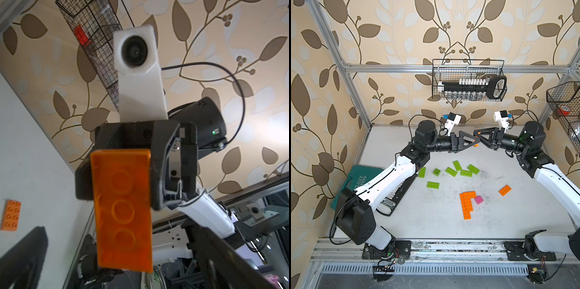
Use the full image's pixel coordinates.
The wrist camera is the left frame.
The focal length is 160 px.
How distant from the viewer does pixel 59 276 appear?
1.312 ft

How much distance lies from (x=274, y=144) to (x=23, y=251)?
2.727ft

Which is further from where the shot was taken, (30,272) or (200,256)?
(200,256)

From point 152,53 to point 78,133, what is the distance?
1.889 ft

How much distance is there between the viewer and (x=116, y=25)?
49.8 centimetres

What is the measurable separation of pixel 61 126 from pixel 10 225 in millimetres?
403

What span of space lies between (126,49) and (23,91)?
0.641 metres

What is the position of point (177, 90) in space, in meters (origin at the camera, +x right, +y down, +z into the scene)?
(0.115, -0.183, 0.609)

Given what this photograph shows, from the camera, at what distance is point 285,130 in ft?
2.220

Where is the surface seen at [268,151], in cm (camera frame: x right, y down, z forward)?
(47.2, 2.3, 70.4)

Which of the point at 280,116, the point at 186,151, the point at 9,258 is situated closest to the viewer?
the point at 9,258

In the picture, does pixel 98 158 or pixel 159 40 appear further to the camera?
pixel 159 40

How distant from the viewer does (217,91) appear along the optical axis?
0.622 meters

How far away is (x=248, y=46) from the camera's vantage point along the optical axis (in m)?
0.579

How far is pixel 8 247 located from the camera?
1.033 ft

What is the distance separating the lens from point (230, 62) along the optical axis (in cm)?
59.2

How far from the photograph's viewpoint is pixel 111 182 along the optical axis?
93mm
